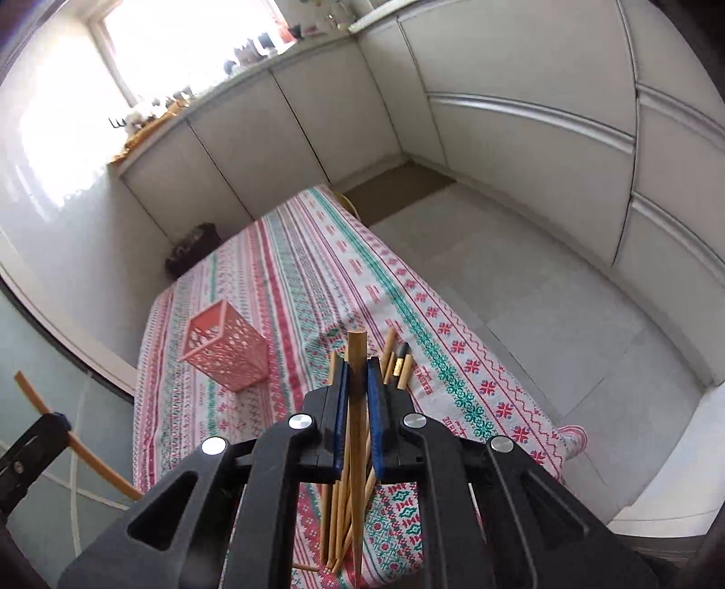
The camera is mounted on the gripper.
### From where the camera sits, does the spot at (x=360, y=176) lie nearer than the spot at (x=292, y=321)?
No.

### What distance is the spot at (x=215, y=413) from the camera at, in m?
Approximately 0.340 metres.

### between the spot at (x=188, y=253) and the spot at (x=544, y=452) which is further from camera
The spot at (x=188, y=253).

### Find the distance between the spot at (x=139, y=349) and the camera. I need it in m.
Approximately 0.641 metres.

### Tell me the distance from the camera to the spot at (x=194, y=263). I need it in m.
Approximately 0.970 metres.

